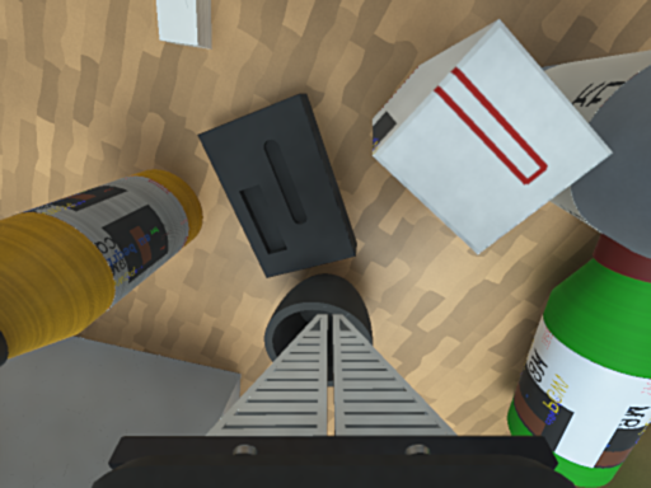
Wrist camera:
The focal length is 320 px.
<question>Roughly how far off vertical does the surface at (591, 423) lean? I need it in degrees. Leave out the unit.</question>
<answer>68</answer>
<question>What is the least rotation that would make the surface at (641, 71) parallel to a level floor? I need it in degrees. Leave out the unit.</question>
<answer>89</answer>
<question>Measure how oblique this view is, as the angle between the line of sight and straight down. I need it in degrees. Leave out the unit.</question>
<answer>27</answer>
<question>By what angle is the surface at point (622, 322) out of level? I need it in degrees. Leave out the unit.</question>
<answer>42</answer>
